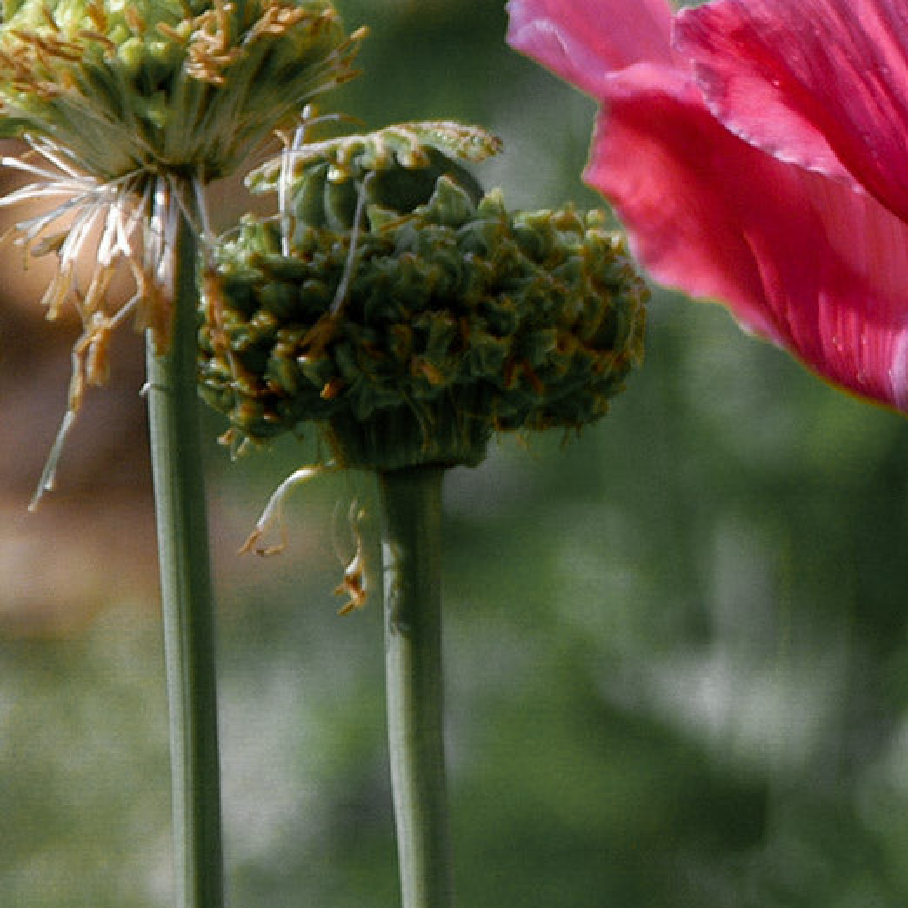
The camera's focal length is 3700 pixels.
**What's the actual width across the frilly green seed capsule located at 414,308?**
Just about 1.4 inches.

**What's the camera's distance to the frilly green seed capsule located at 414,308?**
Around 11.8 inches.

